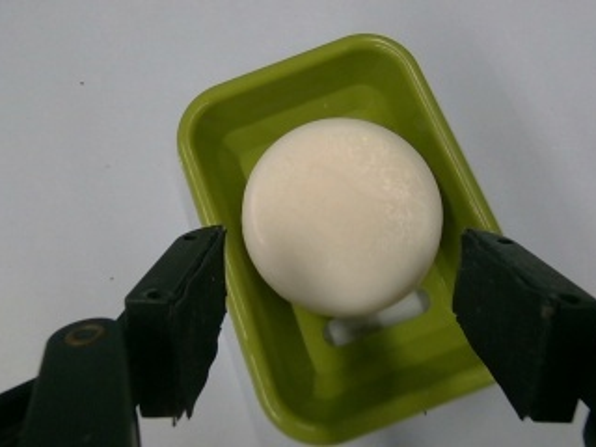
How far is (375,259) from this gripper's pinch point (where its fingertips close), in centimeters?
1.6

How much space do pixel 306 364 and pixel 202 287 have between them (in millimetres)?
82

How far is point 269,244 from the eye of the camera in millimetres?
124

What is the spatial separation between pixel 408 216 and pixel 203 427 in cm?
11.3

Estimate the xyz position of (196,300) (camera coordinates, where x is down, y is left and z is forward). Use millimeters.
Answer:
(15, 19, 77)

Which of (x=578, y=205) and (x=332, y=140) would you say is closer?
(x=332, y=140)

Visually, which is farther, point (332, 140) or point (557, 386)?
point (332, 140)

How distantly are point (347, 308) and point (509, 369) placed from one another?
0.169 ft

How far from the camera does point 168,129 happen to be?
7.36 inches

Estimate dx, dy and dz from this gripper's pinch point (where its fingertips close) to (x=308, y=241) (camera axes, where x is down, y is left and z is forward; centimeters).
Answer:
(-0.1, 0.7, 0.9)

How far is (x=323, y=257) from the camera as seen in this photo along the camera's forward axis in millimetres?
120

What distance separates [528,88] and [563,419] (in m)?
0.151

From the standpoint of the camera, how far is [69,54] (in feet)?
0.659

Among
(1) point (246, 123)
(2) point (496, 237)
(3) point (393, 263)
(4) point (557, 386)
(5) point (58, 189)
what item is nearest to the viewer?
(4) point (557, 386)

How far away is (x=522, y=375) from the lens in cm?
7.4

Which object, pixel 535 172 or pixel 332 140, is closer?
pixel 332 140

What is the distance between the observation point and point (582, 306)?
0.065m

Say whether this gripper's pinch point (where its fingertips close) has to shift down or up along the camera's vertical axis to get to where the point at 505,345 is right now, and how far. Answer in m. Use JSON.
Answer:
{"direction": "down", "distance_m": 0.018}

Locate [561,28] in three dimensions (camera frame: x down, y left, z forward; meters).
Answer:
(-0.088, -0.119, 0.180)

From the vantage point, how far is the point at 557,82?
175 mm

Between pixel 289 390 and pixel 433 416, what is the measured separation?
2.35 inches

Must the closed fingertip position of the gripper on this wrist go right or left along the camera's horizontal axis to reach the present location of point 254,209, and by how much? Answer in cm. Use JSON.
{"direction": "left", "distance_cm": 2.3}

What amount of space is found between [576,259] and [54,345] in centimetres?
17.7

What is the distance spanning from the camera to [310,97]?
16.1cm

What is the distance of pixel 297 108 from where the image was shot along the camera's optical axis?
0.164 meters

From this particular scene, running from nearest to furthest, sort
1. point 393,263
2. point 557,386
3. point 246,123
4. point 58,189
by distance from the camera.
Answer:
1. point 557,386
2. point 393,263
3. point 246,123
4. point 58,189

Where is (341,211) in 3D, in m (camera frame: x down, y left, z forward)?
(-0.004, -0.013, 0.123)
